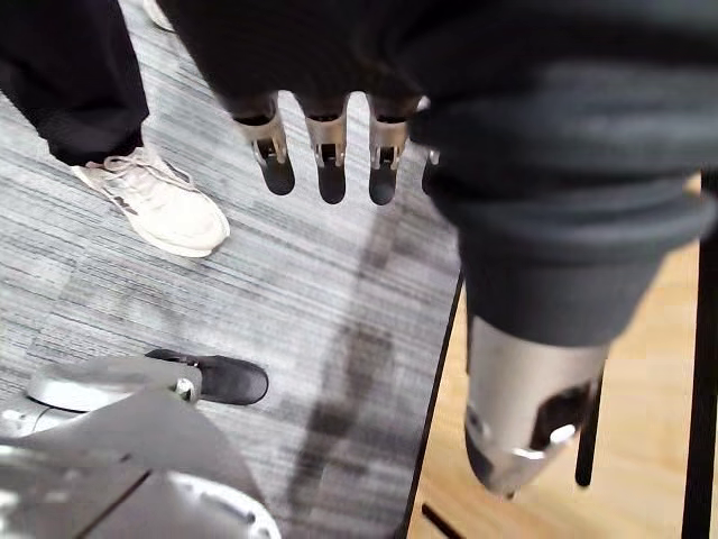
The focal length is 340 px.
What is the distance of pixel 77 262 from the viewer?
51.1 cm

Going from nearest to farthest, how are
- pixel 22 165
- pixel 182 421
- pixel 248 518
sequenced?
pixel 248 518
pixel 182 421
pixel 22 165

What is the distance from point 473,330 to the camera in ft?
0.245

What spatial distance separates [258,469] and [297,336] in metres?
0.218

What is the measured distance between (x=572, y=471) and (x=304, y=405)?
40.1 cm

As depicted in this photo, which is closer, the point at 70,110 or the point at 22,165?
the point at 70,110

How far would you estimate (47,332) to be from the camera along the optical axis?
48.7cm

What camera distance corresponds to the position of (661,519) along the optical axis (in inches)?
9.67

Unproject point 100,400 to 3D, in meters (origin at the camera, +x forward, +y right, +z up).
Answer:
(0.238, -0.188, -0.084)

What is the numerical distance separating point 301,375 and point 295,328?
82mm

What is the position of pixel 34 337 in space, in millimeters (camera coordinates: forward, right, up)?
(482, -477, -82)

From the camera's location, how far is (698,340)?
0.269 meters

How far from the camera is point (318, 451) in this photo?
577mm

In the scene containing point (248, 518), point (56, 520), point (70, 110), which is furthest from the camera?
point (70, 110)

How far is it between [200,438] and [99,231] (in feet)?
1.638

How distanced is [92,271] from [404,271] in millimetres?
519

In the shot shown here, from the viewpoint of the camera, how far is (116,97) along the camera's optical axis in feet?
1.226

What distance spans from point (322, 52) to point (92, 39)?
37.9 cm

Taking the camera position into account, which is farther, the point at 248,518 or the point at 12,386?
the point at 12,386

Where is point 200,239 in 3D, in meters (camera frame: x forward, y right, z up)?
(0.526, -0.260, 0.062)

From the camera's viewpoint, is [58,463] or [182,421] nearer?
[58,463]

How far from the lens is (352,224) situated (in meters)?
0.667

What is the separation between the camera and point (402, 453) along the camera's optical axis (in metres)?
0.621
